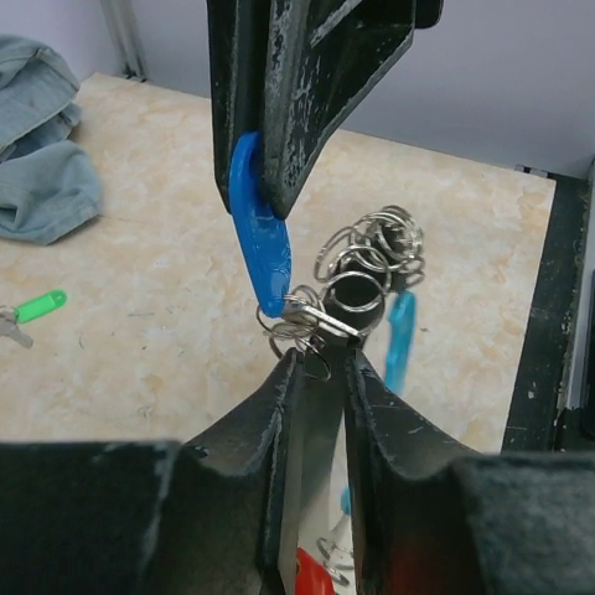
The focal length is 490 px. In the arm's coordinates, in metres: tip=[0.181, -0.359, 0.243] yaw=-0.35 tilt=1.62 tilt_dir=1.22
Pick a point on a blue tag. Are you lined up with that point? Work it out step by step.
Blue tag: pixel (262, 232)
Where the gripper would land if lowered vertically: (325, 360)
Offset right in the picture ~ -0.012 m
Offset up in the picture ~ -0.007 m (measured in the arm's xy plane; from this camera angle, the point appears above the landing spot)
Picture right, in the arm's axes = (cos(yaw), sin(yaw)) = (cos(-0.35), sin(-0.35)) = (0.939, -0.343)
Picture up, in the arm's axes = (-sin(yaw), cos(yaw)) = (0.343, 0.939)
Move = offset right * picture right + offset up * picture up = -0.012 * (0.939, -0.343) + (-0.007) * (0.343, 0.939) = (-0.014, -0.002) m
New position = tip + move = (0.181, -0.359) + (-0.014, -0.002) = (0.167, -0.361) m
Distance to move = sqrt((-0.014)**2 + (-0.002)**2) = 0.014 m
Lined up (within 0.02 m)? 0.014 < 0.02, so yes
